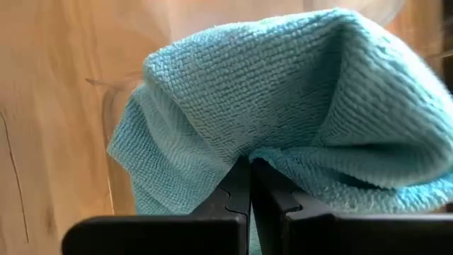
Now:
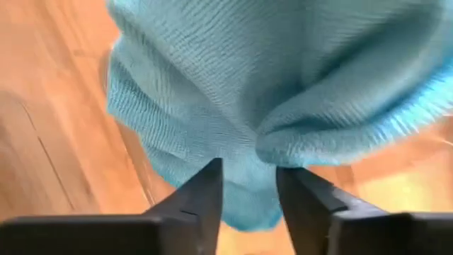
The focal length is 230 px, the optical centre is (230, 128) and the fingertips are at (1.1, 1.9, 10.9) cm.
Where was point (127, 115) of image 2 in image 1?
[128, 158]
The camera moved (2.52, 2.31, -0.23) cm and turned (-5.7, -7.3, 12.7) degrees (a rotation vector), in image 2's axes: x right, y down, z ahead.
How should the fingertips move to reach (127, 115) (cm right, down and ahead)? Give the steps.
Match in image 1: (128, 158)
Lens distortion: small
Without the rotation = (128, 158) rotated by (5.7, 7.3, -12.7) degrees = (168, 152)
Parallax in x = 168 - 127 = 41 px
Pixels from centre = 168 - 230 = -62 px
Depth = (focal length · move right - pixels from centre · move ahead) / parallax = (230 · 2.52 - (-62) · (-0.23)) / 41 = (579.6 - 14.26) / 41 = 565.34 / 41 = 13.8 cm
Right of the camera = (x - centre x) · depth / focal length = (127 - 230) · 13.8 / 230 = -6.2 cm
Down from the camera = (y - centre y) · depth / focal length = (115 - 128) · 13.8 / 230 = -0.8 cm
Offset = (right, down, depth) - fingertips = (-6.2, -0.8, 13.8) - (1.1, 1.9, 10.9) = (-7.3, -2.7, 2.9) cm
Is that point where the fingertips would close? no
